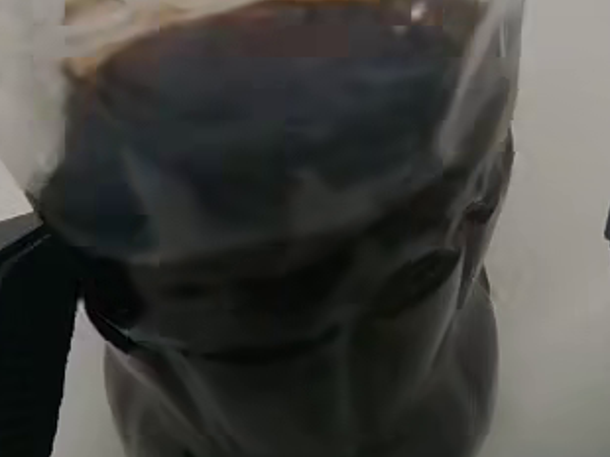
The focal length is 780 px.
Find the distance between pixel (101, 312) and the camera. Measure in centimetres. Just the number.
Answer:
8.8
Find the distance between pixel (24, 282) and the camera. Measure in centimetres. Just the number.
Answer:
7.8
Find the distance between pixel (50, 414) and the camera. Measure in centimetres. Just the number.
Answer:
8.4
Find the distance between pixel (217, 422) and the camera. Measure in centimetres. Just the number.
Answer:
9.4
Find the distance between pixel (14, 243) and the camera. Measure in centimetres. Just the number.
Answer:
7.9
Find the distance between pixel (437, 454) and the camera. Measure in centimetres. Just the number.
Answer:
10.8
